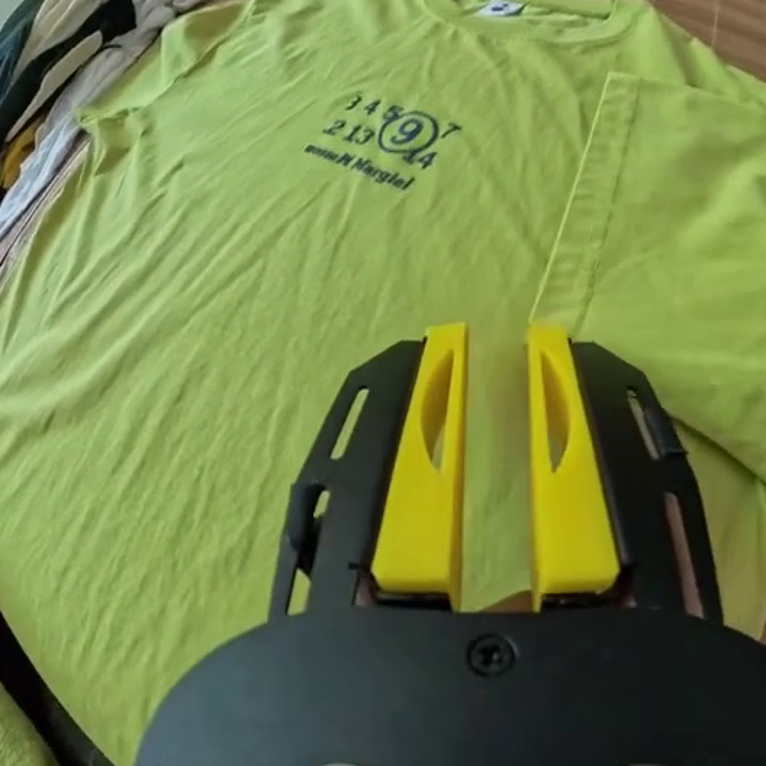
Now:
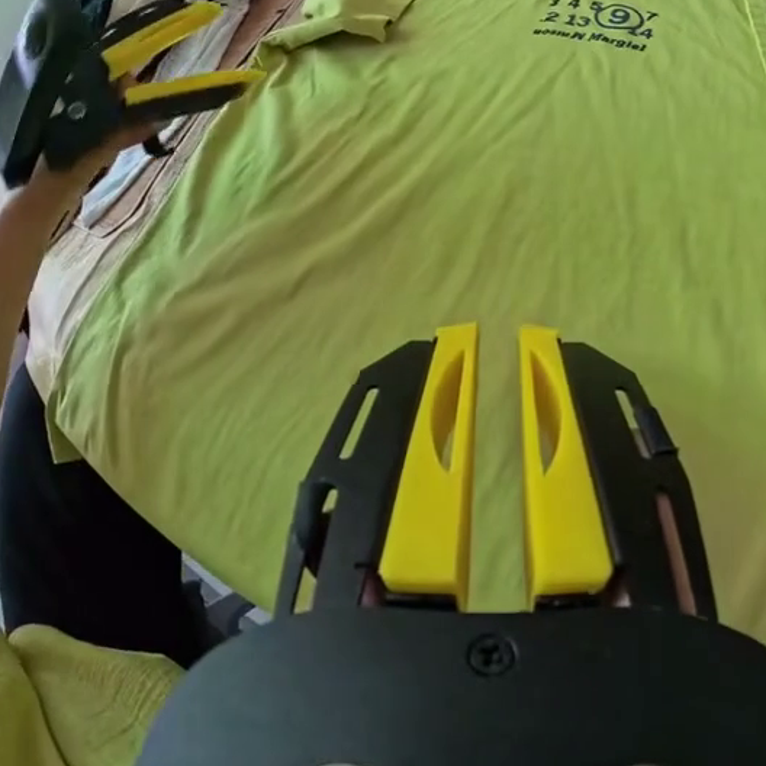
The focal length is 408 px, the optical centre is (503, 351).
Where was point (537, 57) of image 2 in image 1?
[287, 190]
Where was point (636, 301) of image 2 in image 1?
[252, 548]
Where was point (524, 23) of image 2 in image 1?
[304, 135]
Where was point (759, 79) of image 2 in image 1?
[547, 239]
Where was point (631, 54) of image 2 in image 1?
[388, 194]
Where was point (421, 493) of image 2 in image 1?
moved
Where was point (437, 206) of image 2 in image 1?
[138, 380]
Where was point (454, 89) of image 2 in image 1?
[201, 225]
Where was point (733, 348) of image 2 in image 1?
hidden
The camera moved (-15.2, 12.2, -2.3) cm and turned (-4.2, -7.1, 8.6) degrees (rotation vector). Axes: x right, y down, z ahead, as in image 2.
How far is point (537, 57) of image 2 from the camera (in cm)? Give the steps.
Match in image 1: (287, 190)
Lens distortion: too large to triangulate
Depth ≈ 26.5 cm
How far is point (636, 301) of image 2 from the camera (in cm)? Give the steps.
Match in image 1: (252, 548)
Lens distortion: too large to triangulate
Depth ≈ 20.2 cm
